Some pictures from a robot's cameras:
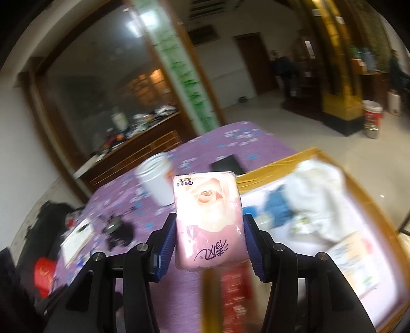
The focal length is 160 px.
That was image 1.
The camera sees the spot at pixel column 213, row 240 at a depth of 9.8 cm.
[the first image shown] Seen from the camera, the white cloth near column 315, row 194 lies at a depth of 15.2 cm.
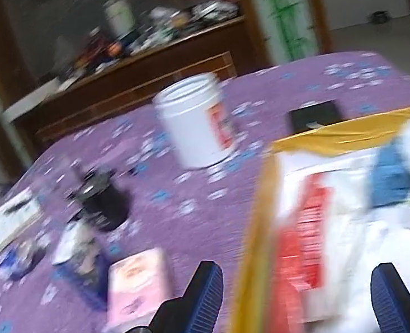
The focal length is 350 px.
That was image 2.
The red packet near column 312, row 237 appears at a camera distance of 20.4 cm.
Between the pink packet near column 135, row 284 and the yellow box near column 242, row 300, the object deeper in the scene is the pink packet.
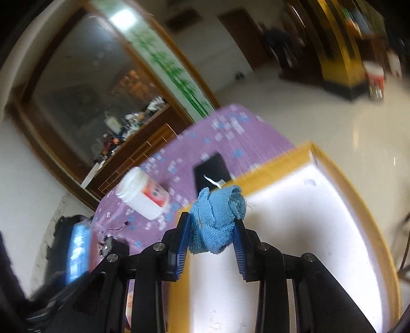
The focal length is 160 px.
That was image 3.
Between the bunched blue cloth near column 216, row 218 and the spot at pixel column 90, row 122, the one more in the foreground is the bunched blue cloth near column 216, row 218.
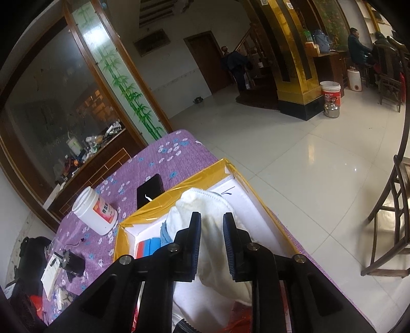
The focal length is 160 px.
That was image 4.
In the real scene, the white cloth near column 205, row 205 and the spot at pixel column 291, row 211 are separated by 97.6 cm, point to point.
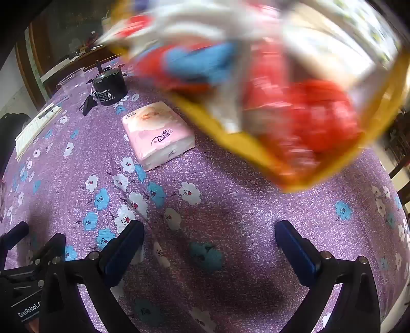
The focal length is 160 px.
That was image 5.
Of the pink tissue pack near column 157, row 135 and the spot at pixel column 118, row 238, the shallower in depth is the spot at pixel column 118, row 238.
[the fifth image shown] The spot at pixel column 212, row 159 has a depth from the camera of 14.4 cm.
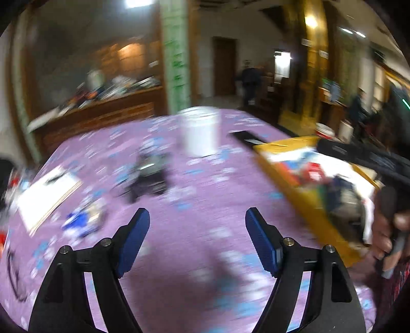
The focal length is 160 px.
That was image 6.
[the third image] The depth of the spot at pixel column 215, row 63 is 343.6 cm.
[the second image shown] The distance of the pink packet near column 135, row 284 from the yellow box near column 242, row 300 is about 11.4 cm.
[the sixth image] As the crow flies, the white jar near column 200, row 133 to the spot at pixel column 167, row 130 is 21.0 cm.
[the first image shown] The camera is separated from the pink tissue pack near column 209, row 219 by 10.4 cm.
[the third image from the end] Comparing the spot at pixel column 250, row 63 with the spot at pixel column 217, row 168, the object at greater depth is the spot at pixel column 250, row 63.
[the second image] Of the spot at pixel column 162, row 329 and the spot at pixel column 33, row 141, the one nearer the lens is the spot at pixel column 162, row 329.
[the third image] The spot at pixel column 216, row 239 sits 10.6 cm from the camera.
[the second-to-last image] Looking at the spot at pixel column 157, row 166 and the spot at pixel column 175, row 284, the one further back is the spot at pixel column 157, row 166.
